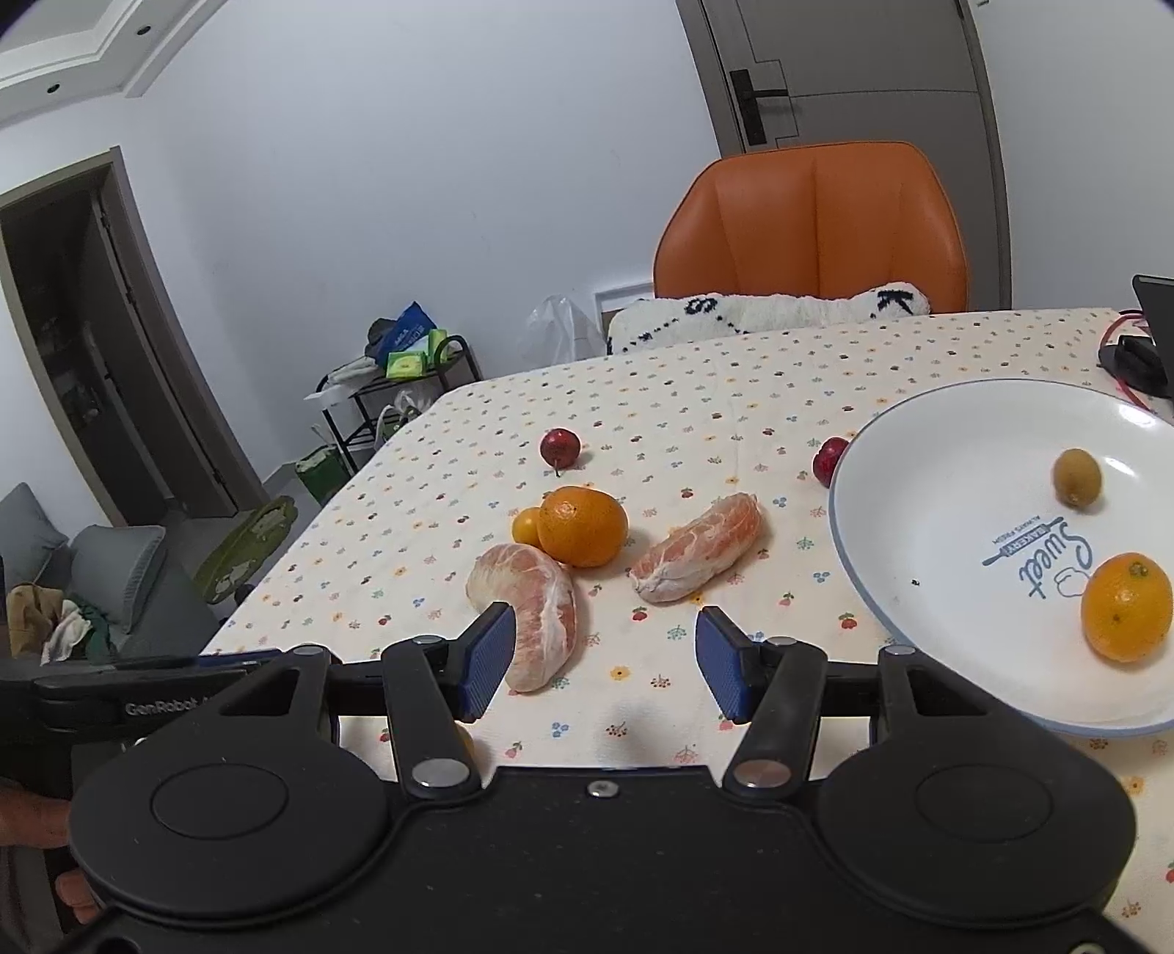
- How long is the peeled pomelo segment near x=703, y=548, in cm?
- Roughly 6.7 centimetres at its longest.
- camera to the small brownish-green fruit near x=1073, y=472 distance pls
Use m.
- I'd estimate 0.177 metres.
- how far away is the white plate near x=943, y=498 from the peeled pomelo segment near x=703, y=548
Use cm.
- About 11.9 centimetres, straight-line.
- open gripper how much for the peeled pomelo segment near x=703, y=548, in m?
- Somewhere near 0.025 metres.
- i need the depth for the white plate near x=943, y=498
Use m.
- Its depth is about 0.221 metres.
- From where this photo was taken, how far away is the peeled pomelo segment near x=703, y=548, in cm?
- Looks like 23.0 centimetres.
